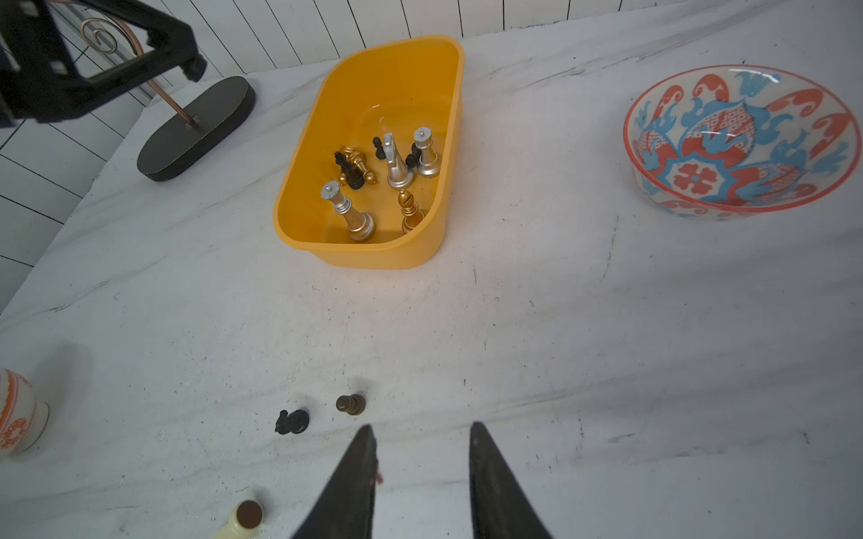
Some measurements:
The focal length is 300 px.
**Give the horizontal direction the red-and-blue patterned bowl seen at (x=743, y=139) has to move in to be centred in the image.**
left

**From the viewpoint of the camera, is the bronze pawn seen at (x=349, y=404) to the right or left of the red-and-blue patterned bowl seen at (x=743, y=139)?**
left

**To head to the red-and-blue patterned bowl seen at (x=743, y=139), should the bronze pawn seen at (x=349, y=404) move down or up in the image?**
up

